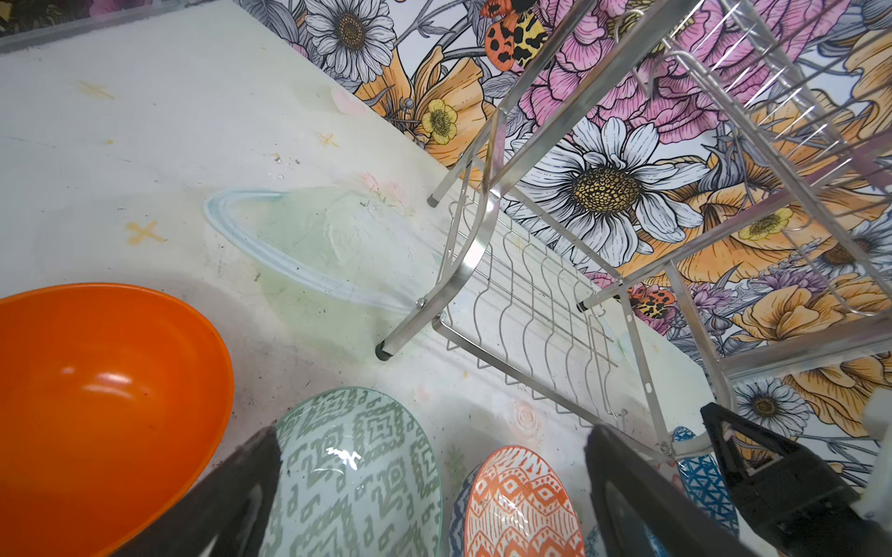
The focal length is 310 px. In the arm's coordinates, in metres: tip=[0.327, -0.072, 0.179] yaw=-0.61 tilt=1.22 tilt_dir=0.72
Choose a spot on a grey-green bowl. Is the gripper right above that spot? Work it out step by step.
Grey-green bowl: pixel (352, 477)
Where the gripper would land: (292, 497)
Offset right in the image ≈ 0.037 m
Offset up in the image ≈ 0.013 m
Image right, in the arm's axes = (cos(yaw), sin(yaw)) = (cos(-0.61), sin(-0.61)) = (0.820, -0.573)
Image up, in the arm's axes = (-sin(yaw), cos(yaw)) = (0.573, 0.820)
Move = offset right × image right + offset up × image up = 0.037 × (0.820, -0.573) + 0.013 × (0.573, 0.820) = (0.038, -0.011) m
Goal = tip + move = (0.327, -0.072) + (0.038, -0.011) = (0.365, -0.083) m
Length of the move = √(0.038² + (-0.011)²) = 0.040 m
Lined up (within 0.02 m)? 0.040 ≥ 0.02, so no
